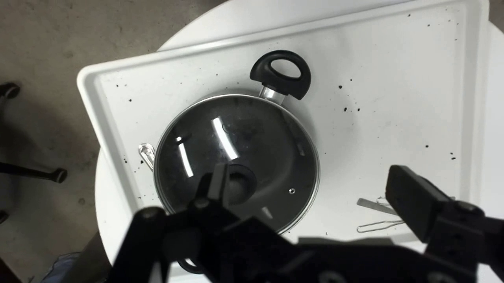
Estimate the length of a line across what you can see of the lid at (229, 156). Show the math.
Real size ~ 24.3 cm
Edge pixels: (159, 144), (317, 173)
Size in pixels = sqrt((317 - 159)**2 + (173 - 144)**2) = 161 px
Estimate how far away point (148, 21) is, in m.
1.15
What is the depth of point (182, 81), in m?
0.49
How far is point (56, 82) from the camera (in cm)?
124.4
